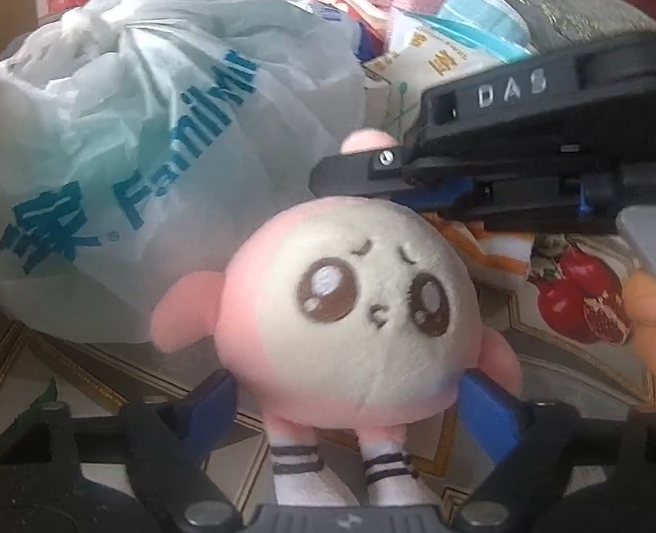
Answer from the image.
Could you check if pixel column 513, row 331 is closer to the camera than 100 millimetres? no
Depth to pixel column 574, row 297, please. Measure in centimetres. 23.0 centimetres
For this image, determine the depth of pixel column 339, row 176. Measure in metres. 0.172 metres
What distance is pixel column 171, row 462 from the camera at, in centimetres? 7.5 centimetres
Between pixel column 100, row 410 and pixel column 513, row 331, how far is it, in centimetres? 18.8 centimetres
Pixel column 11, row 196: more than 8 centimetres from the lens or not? yes
